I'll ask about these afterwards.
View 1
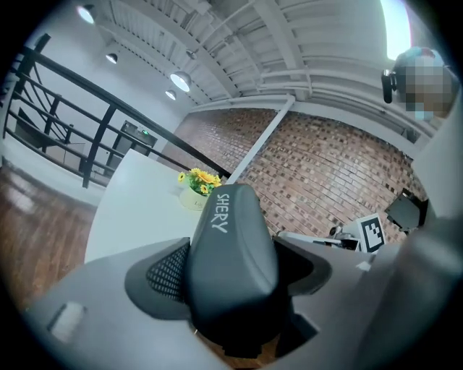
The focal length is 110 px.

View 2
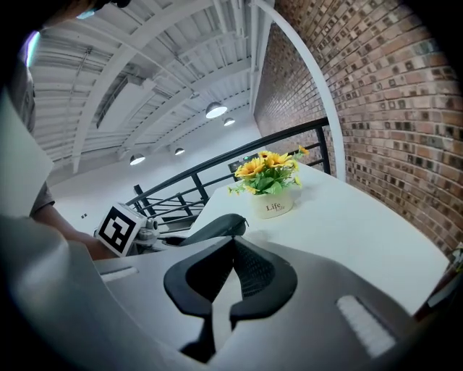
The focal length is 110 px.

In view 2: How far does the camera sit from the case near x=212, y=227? 0.6 ft
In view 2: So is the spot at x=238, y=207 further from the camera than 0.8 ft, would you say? yes
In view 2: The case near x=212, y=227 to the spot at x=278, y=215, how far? 0.6 ft
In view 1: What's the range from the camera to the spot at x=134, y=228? 0.6 ft
